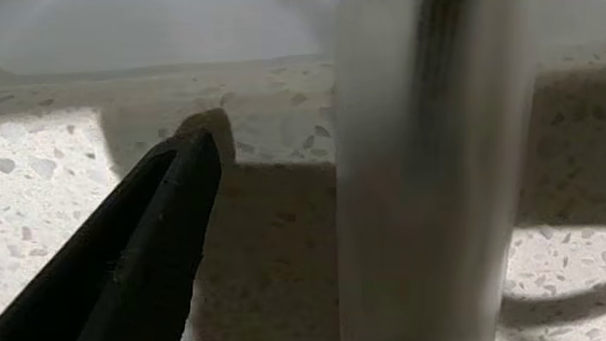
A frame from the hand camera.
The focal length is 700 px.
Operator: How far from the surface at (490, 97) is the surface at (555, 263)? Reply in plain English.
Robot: Close to 0.056 metres.
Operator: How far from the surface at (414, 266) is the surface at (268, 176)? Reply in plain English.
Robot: Close to 0.036 metres.
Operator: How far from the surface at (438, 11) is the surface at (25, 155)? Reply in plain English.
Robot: Close to 0.089 metres.
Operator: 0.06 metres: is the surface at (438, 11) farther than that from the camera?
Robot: yes
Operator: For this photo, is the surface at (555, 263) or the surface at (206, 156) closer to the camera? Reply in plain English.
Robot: It looks like the surface at (206, 156) is nearer.
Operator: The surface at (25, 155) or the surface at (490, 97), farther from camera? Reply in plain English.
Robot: The surface at (25, 155), by depth.
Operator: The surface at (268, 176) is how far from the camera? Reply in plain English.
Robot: It's 0.149 metres away.
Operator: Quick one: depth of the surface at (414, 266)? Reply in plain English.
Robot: Maybe 0.146 metres.
